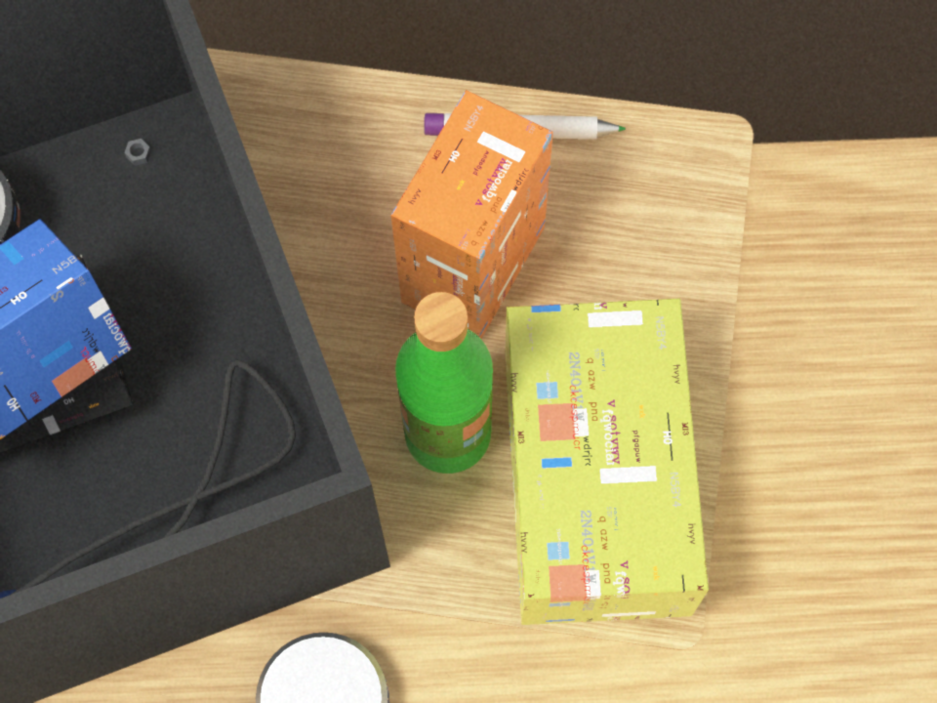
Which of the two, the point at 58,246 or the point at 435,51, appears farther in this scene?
the point at 435,51

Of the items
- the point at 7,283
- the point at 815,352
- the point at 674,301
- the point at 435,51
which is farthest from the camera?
the point at 435,51

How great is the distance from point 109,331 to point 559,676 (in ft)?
1.213

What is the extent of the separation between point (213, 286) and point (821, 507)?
451mm

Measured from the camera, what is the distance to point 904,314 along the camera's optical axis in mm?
1235

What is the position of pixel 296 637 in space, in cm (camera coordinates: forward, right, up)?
(116.3, -11.5, -19.0)

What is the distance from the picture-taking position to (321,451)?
119.9 cm

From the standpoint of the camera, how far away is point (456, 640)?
1162mm

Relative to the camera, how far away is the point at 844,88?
6.377 feet

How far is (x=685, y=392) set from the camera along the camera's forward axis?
111.9cm

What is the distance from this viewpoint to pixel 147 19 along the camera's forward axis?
3.873 ft

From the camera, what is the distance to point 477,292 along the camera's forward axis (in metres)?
1.135

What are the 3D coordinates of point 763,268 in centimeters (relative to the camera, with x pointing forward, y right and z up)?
(124.7, 21.1, 5.9)

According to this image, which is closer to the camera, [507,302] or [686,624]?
[686,624]

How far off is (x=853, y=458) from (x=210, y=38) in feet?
2.895

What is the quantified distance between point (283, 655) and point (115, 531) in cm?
13.8

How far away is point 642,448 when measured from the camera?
1107 millimetres
